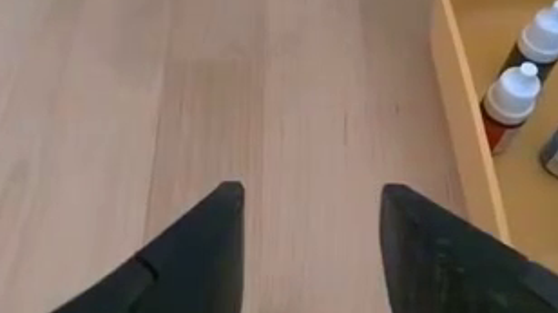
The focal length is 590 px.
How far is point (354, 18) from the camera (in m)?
0.289
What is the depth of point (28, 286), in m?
0.217
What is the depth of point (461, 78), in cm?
20.2
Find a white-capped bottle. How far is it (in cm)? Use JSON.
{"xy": [511, 94], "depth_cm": 21.3}
